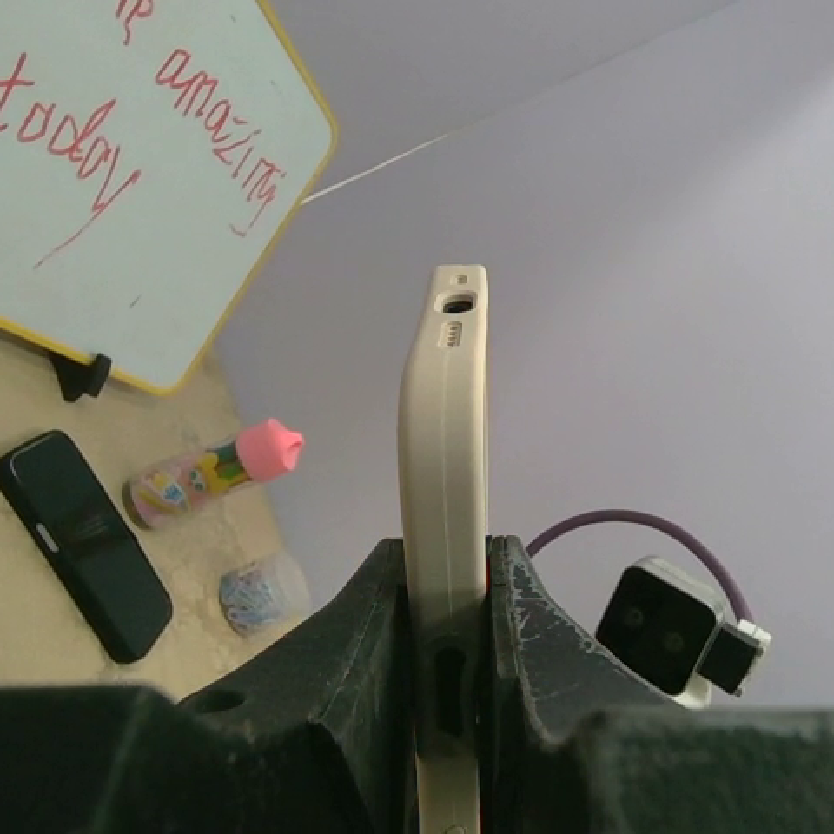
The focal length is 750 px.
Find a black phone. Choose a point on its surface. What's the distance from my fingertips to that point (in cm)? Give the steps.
Where the fingertips would meet: at (454, 550), depth ≈ 14.8 cm
Black phone: at (46, 478), depth ≈ 45.3 cm
Forward = object depth - fingertip depth = 45.3 - 14.8 = 30.5 cm
Right of the fingertips ≈ -26.6 cm
Down from the fingertips ≈ 0.8 cm
Straight-line distance = √(forward² + right² + down²) = √(30.5² + (-26.6)² + 0.8²) = 40.5 cm
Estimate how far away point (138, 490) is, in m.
0.539
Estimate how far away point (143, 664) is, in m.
0.486
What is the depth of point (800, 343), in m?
0.804
